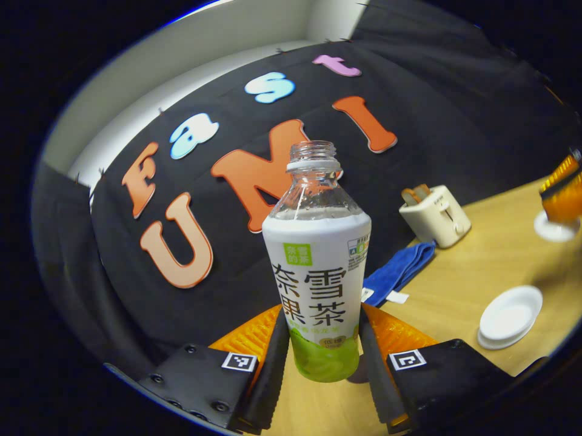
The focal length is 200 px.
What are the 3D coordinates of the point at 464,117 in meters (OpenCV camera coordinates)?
(0.659, -0.472, 0.428)

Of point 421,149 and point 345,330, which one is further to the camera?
point 421,149

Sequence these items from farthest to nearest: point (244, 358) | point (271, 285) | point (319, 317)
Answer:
point (271, 285), point (319, 317), point (244, 358)

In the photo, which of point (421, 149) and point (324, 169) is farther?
point (421, 149)

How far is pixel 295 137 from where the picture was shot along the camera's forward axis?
21.34 inches

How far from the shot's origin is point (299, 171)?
9.5 cm

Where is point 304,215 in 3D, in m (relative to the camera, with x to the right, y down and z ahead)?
(0.006, -0.001, 0.085)

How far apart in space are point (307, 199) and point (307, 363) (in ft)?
0.422

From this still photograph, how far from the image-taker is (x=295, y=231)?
0.268 ft

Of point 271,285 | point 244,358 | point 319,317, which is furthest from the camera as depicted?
point 271,285

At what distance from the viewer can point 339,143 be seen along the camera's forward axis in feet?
1.841

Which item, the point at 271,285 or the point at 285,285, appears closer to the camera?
the point at 285,285

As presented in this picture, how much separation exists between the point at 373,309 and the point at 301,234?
0.090 m

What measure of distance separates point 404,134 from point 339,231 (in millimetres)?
740

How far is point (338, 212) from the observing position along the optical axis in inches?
3.33

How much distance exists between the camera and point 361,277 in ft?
0.310

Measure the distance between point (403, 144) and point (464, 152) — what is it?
259mm

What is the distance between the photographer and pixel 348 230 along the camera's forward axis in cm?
8.1

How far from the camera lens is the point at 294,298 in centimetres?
9.4

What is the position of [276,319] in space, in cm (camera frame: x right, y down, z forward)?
(-1.2, 7.6, 11.3)

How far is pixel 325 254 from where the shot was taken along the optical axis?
8.2 cm

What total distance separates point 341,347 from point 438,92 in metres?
0.953

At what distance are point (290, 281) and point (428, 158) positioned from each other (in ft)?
2.427
